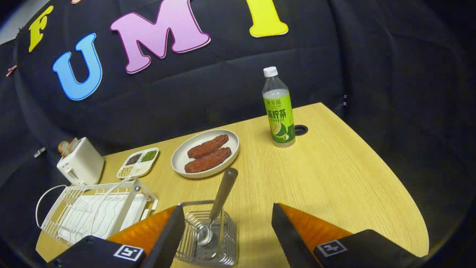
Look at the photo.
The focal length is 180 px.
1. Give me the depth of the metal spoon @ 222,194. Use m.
About 0.179 m
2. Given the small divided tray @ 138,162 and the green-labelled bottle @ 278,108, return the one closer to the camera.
The green-labelled bottle
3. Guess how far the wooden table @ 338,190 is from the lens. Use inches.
About 10.4 in
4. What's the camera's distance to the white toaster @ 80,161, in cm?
About 47.6 cm
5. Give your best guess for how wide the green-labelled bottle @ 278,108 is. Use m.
About 0.059 m
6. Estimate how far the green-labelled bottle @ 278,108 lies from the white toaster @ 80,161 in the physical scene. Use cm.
About 67.6 cm
